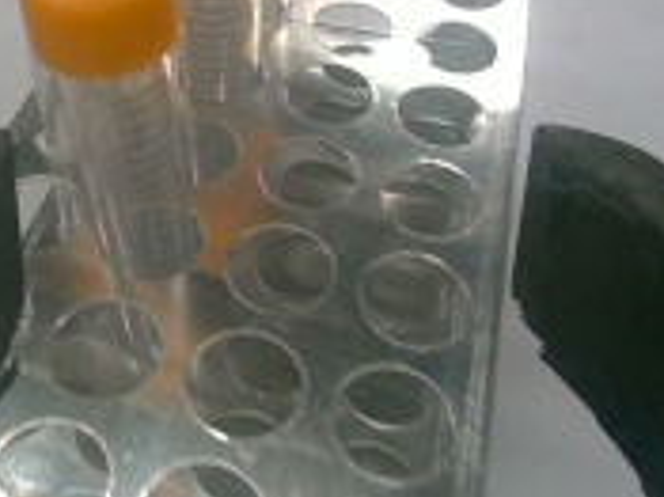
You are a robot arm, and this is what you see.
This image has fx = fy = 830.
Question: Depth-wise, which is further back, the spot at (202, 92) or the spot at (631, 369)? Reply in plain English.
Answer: It would be the spot at (202, 92).

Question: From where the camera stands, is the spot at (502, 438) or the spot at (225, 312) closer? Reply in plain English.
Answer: The spot at (225, 312) is closer to the camera.

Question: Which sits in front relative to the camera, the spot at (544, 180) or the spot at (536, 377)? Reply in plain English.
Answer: The spot at (544, 180).

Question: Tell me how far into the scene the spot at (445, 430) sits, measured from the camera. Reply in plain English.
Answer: Around 13.2cm.

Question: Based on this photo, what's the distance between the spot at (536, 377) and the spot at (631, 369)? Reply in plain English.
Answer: Roughly 14.4cm in a straight line.

